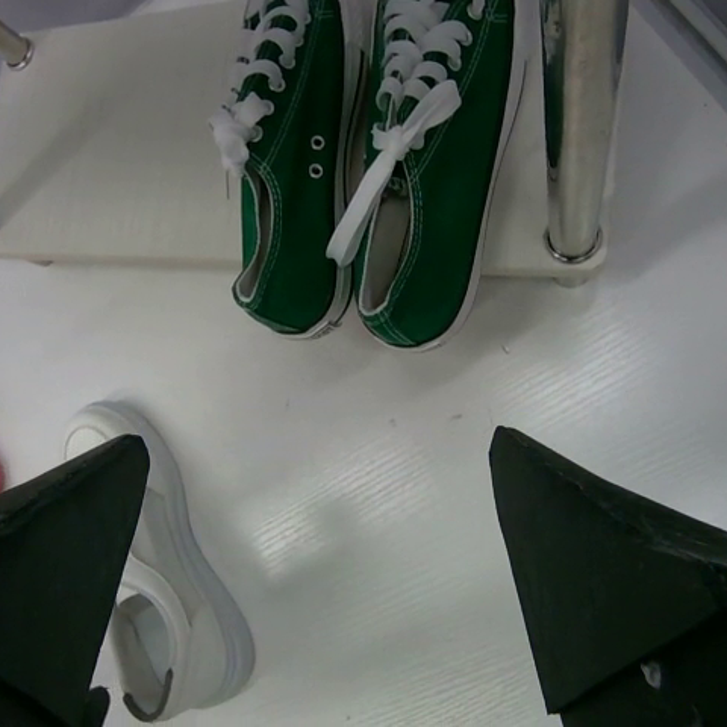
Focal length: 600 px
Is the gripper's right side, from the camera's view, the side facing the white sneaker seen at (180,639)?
no
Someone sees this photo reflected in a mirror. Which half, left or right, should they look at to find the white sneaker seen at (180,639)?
right
